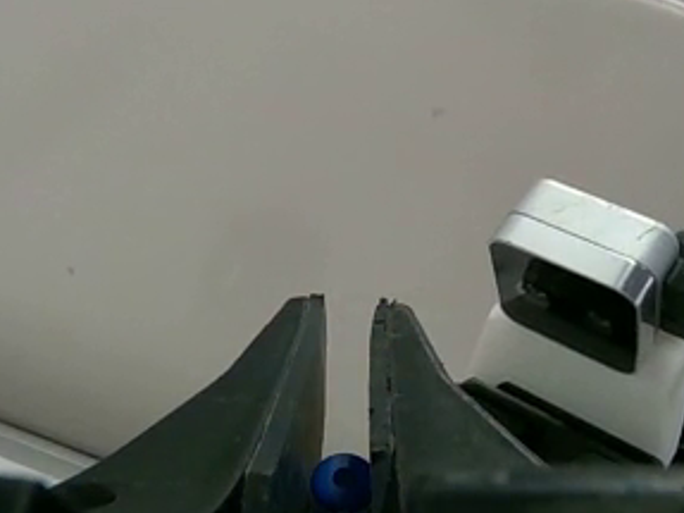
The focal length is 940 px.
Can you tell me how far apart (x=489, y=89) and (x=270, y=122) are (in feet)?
0.60

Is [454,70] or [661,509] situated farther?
[454,70]

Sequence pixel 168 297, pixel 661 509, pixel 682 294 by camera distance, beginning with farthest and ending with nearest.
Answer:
pixel 168 297 → pixel 682 294 → pixel 661 509

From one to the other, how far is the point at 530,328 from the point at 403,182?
0.52 metres

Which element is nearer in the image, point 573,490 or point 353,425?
point 573,490

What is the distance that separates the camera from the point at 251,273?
83.6 cm

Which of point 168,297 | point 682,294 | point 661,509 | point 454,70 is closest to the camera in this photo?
point 661,509

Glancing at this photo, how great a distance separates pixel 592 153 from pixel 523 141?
0.06 m

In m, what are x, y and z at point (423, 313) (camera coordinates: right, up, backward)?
(0.072, -0.050, -0.822)

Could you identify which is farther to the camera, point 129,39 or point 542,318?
point 129,39

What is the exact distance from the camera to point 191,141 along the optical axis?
2.598 feet

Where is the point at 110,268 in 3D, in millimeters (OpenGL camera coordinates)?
(-208, -10, -857)

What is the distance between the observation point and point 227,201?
0.81 metres

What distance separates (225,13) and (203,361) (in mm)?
326

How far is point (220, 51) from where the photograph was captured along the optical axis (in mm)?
753

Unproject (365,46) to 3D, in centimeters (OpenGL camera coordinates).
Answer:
(1.9, 16.5, -72.8)

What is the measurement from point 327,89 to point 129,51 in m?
0.17

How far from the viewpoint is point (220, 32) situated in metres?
0.75

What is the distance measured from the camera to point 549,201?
236 millimetres

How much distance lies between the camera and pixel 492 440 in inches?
3.63

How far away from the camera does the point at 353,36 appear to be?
727mm

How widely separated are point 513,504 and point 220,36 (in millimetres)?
745

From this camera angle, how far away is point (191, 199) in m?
0.81
